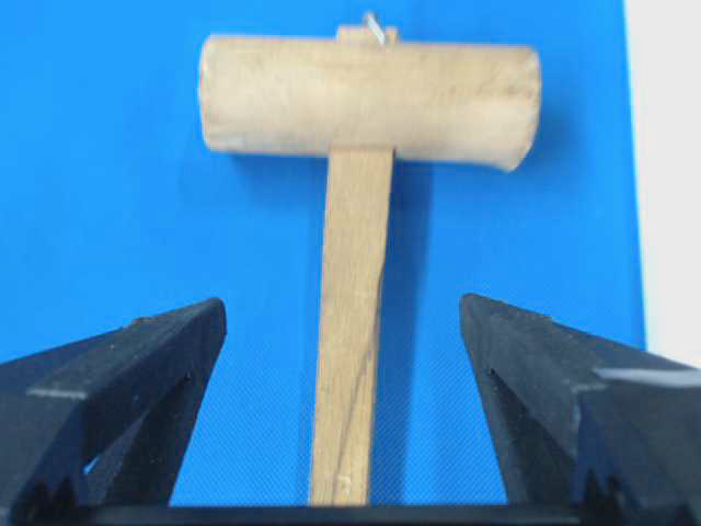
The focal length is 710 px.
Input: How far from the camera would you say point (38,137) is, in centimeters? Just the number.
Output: 27.8
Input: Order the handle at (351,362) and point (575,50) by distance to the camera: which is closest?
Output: handle at (351,362)
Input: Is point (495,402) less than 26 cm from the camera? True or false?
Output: True
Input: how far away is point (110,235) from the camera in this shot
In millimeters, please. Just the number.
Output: 263
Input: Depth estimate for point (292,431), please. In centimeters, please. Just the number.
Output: 23.8
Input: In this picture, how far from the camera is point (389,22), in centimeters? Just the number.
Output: 28.9
